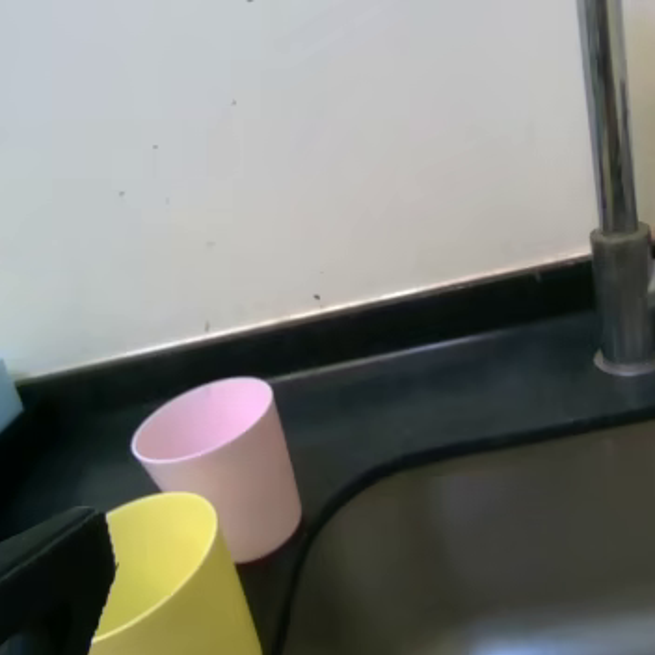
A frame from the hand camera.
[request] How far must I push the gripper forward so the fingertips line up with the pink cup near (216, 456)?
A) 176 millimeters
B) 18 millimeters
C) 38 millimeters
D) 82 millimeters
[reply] A) 176 millimeters
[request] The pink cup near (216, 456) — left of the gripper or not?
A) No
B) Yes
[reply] B) Yes
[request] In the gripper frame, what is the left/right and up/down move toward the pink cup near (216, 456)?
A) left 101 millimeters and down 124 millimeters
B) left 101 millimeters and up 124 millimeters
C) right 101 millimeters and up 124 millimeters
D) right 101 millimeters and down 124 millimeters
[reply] A) left 101 millimeters and down 124 millimeters
